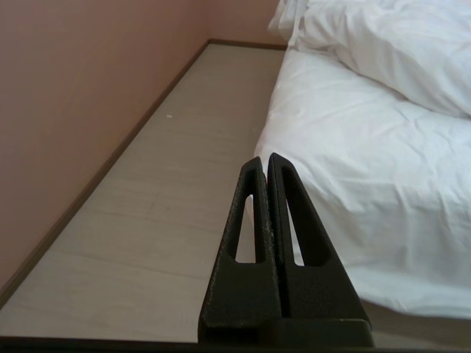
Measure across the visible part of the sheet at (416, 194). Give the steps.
Real size: about 40.9 cm
Edge pixels: (373, 302), (448, 116)
Size in the image = sqrt((448 - 373)^2 + (302 - 116)^2) = 201 px
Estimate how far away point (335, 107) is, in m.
0.67
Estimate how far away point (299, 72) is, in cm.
83.7
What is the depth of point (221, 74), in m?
2.06
